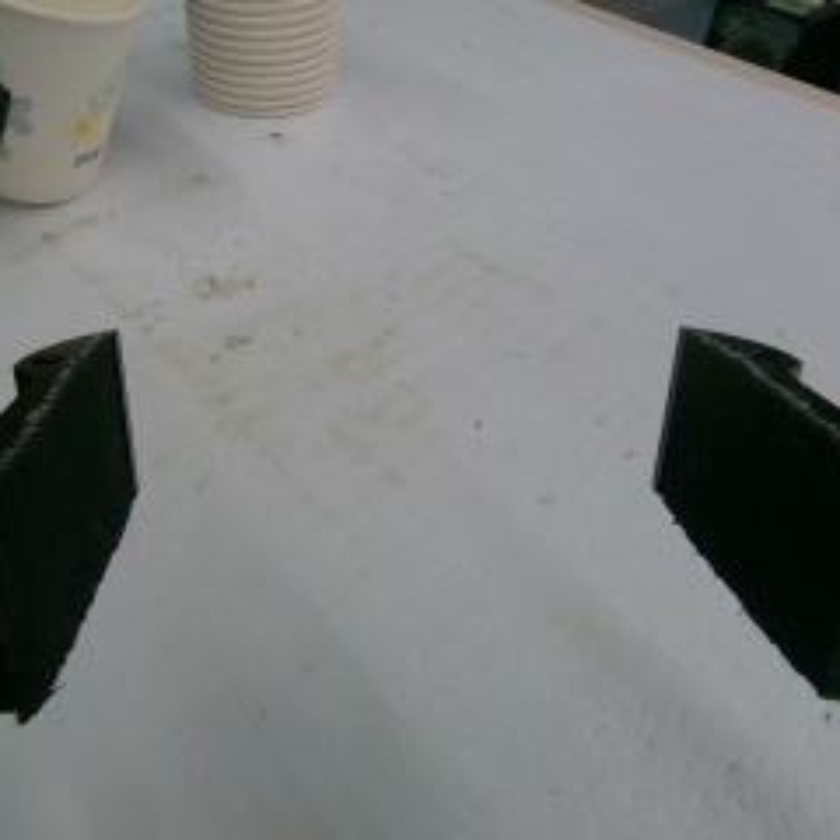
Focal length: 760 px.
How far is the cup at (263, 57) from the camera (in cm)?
35.8
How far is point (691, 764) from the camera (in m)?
0.162
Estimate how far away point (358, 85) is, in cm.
39.0
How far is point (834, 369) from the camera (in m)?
0.249
